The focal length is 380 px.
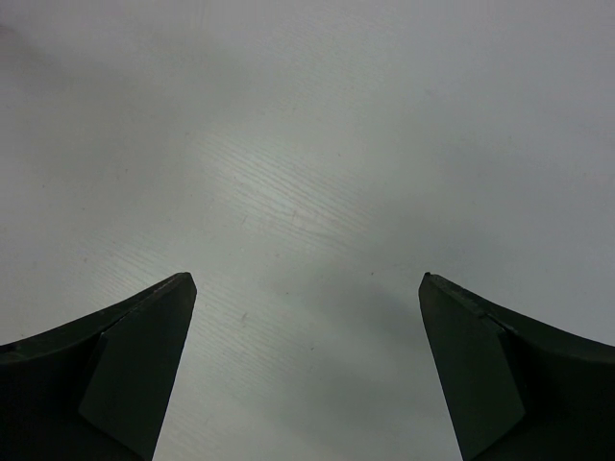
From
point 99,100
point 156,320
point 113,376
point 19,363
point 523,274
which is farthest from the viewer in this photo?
point 99,100

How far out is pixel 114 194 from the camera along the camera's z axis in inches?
11.22

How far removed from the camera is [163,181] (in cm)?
28.4

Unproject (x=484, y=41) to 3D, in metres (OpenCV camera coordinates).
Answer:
(0.135, -0.140, 0.281)

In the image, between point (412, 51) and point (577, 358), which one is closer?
point (577, 358)

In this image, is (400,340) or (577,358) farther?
(400,340)

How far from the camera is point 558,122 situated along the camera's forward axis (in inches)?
10.79

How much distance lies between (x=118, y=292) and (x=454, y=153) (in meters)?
0.268

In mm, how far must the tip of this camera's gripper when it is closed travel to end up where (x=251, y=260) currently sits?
134

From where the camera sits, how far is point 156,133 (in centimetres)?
28.7

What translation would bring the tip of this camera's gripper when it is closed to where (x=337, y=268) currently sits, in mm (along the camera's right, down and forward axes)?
(24, 8, 125)

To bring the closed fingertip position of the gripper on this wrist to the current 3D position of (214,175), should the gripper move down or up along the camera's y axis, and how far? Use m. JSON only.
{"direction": "up", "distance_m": 0.061}

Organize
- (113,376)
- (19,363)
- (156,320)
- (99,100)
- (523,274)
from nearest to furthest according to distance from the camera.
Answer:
(19,363) < (113,376) < (156,320) < (523,274) < (99,100)

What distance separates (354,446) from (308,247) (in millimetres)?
144

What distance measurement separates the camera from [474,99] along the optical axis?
10.94 inches

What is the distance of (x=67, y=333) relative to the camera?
86mm

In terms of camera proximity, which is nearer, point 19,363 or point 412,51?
point 19,363

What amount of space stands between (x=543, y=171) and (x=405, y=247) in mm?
115

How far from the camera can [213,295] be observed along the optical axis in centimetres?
27.7

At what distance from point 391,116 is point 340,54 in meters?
0.062

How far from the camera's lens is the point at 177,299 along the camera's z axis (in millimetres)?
132

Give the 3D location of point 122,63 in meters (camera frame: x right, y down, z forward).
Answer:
(-0.141, -0.129, 0.292)

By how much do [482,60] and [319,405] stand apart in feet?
0.918

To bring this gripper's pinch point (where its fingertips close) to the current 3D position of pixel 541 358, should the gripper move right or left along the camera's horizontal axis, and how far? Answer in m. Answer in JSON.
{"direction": "right", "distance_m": 0.044}

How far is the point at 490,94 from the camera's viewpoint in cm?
27.8

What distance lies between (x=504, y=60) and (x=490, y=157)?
0.245 ft

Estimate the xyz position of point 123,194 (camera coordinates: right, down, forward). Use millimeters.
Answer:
(-137, -26, 285)
